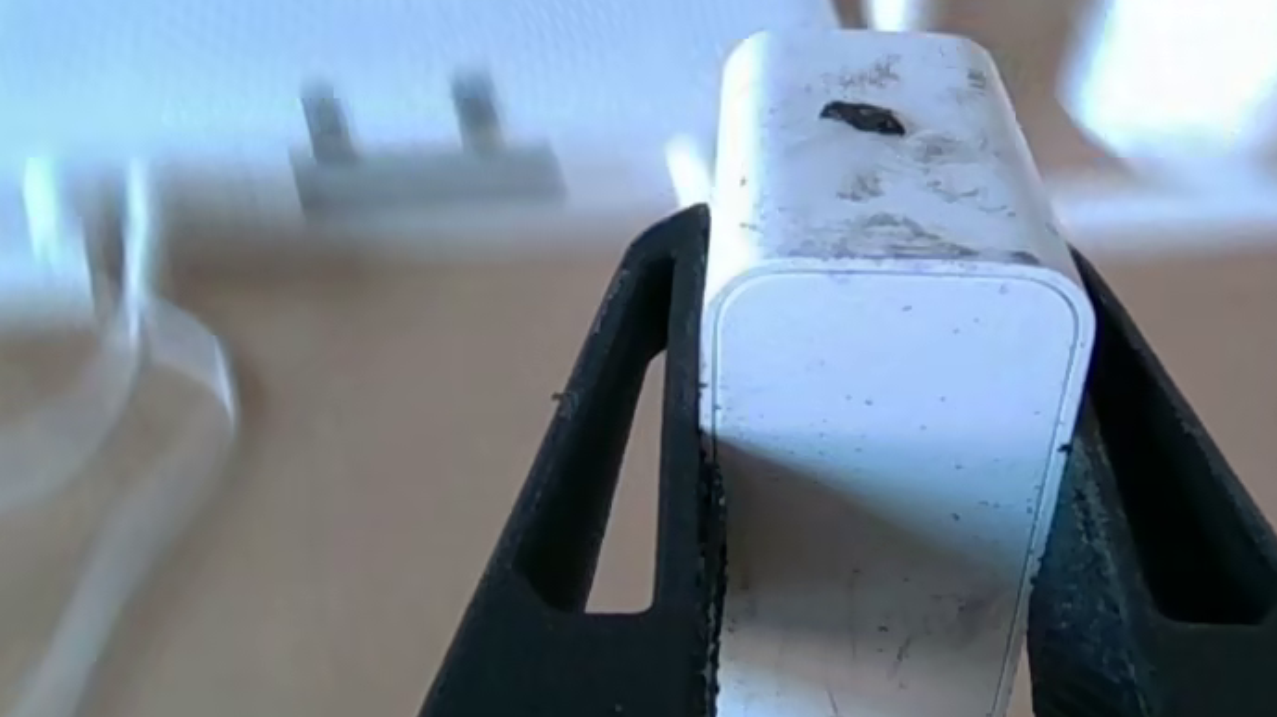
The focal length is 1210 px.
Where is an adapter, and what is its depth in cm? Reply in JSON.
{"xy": [888, 440], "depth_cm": 9.8}
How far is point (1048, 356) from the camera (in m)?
0.093
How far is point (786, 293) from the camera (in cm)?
9.1
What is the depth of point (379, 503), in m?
0.242
